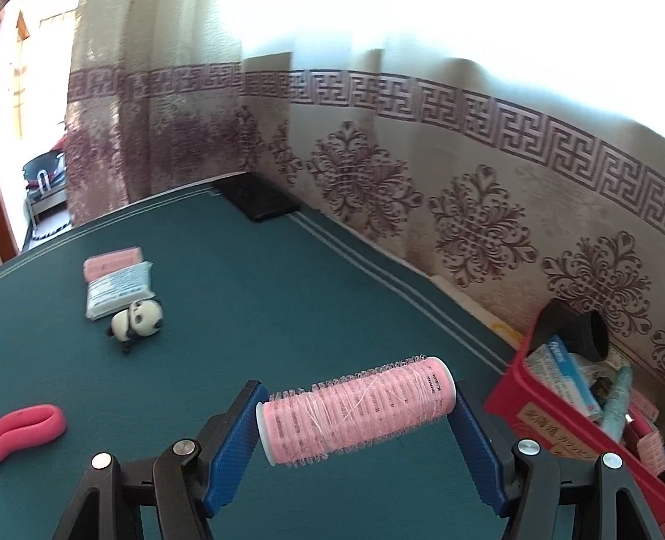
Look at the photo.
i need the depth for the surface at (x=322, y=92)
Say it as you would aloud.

thirty-four centimetres

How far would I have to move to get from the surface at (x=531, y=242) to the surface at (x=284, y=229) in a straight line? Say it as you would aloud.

thirty centimetres

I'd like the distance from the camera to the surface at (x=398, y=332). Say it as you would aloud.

twenty-eight centimetres

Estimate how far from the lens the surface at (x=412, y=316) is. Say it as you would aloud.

twenty-nine centimetres

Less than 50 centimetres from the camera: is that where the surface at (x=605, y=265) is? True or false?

true

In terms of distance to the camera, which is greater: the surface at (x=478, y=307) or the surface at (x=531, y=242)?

the surface at (x=478, y=307)

